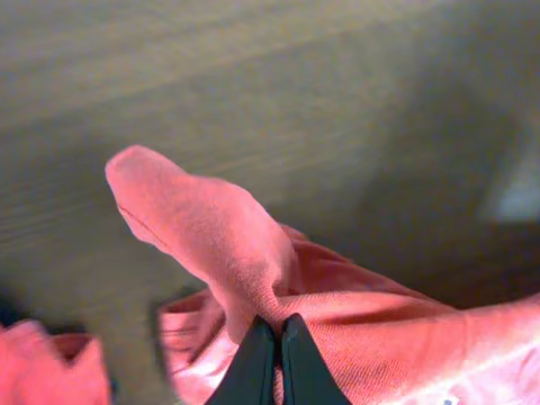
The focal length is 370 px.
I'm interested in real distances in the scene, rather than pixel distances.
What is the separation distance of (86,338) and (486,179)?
1.125 ft

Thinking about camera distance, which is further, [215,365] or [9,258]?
[9,258]

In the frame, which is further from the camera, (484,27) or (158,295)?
(484,27)

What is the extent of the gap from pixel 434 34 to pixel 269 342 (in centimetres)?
34.2

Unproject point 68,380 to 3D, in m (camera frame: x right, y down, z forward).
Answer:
(-0.124, 0.110, 0.227)

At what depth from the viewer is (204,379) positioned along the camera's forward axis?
0.825 feet

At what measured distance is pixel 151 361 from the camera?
0.917 feet

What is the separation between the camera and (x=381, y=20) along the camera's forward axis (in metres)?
0.324

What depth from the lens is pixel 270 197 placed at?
11.79 inches

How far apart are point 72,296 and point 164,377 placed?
0.308ft

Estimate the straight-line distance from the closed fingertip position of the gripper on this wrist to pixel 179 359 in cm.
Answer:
18.7

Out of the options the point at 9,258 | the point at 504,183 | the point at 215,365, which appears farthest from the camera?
the point at 504,183

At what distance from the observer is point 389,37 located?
1.056ft

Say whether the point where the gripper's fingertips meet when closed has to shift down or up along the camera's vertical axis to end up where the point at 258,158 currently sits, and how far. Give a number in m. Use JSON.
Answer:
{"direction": "up", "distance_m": 0.071}

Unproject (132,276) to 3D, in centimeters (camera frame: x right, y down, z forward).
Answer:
(-10.7, 5.7, 28.7)

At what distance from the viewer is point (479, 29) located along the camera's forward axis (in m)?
0.327

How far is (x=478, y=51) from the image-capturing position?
32.4cm

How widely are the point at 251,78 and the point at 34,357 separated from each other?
0.823 ft

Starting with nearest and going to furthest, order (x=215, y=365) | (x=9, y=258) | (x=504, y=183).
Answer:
1. (x=215, y=365)
2. (x=9, y=258)
3. (x=504, y=183)

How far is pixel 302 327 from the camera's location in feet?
0.271

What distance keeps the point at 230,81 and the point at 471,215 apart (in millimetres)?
235

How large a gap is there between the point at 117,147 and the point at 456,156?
28.5 centimetres

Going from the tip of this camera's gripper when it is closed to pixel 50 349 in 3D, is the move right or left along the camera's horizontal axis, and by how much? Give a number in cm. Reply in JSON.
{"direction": "left", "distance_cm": 13.9}

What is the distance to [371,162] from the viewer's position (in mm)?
306

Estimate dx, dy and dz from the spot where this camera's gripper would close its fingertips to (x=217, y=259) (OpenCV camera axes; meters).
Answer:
(-0.019, -0.016, 0.021)

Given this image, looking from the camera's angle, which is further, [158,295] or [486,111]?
[486,111]

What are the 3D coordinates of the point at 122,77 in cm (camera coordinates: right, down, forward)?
(-12.3, -10.5, 30.8)
